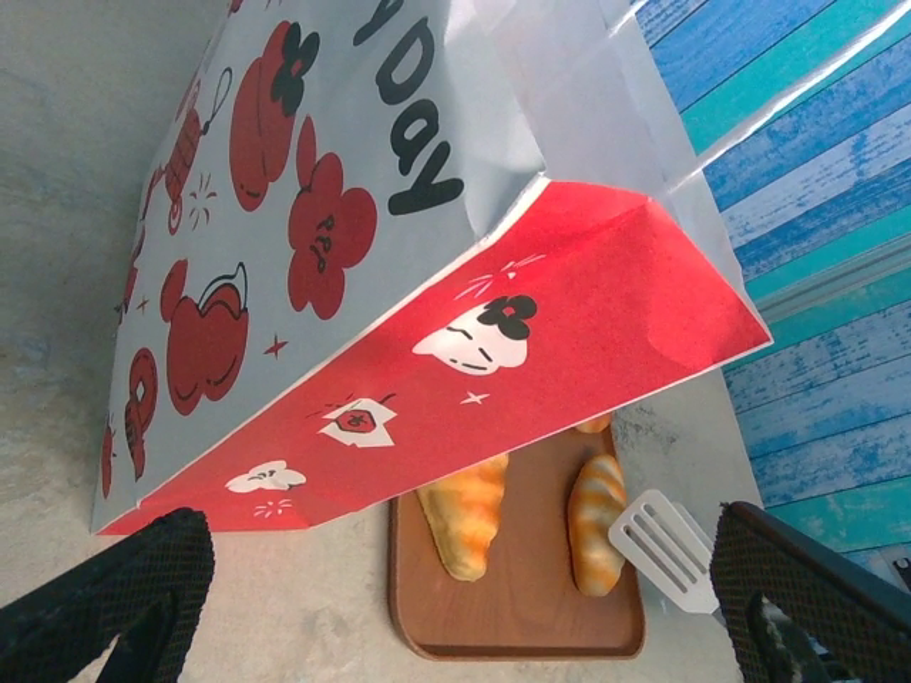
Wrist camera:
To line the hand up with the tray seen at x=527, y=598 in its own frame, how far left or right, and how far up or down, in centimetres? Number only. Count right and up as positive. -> +5, -28
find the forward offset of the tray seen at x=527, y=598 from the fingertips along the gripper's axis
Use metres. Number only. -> 0.21
